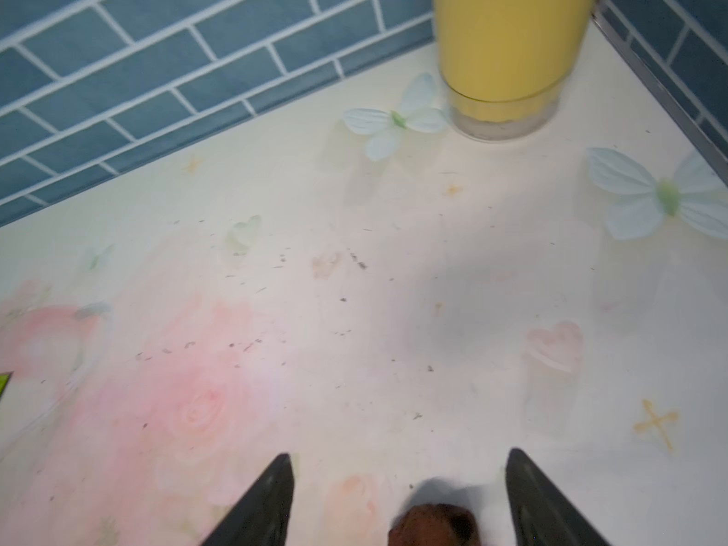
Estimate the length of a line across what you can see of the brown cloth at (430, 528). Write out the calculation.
Actual size ≈ 5.1 cm
Endpoints: (393, 528), (477, 528)
Apparent size = 477 - 393 = 84 px
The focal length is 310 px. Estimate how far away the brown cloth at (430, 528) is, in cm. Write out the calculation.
Distance = focal length · actual size / apparent size = 310 · 5.1 / 84 = 18.8 cm
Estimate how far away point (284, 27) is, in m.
0.345
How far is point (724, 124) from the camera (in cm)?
28.3
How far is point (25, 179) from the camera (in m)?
0.439
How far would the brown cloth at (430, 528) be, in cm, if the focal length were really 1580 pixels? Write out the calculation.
Distance = focal length · actual size / apparent size = 1580 · 5.1 / 84 = 95.9 cm
